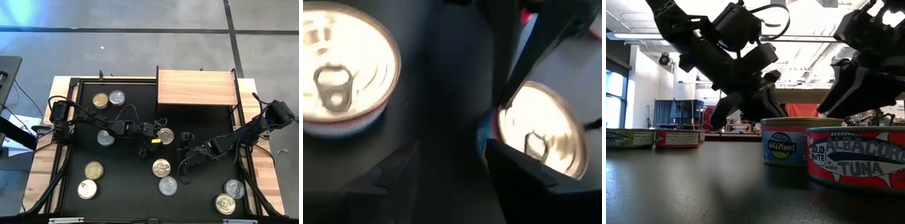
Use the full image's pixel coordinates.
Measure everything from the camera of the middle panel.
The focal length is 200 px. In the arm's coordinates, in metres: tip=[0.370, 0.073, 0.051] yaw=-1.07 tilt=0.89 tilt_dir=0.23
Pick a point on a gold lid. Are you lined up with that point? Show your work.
Gold lid: at (541, 128)
Where the gripper would land if lowered vertically: (424, 169)
Error right in the picture ≈ 0.085 m
Error up in the picture ≈ 0.030 m
Picture right, in the arm's axes = (cos(yaw), sin(yaw)) = (cos(-1.07), sin(-1.07)) = (0.480, -0.877)
Picture up, in the arm's axes = (-sin(yaw), cos(yaw)) = (0.877, 0.480)
Move = error right × picture right + error up × picture up = 0.085 × (0.480, -0.877) + 0.030 × (0.877, 0.480) = (0.067, -0.060) m
Target = tip + move = (0.370, 0.073) + (0.067, -0.060) = (0.437, 0.013) m
Distance to move = √(0.067² + (-0.060)²) = 0.090 m
Lined up (within 0.02 m)? 0.090 ≥ 0.02, so no
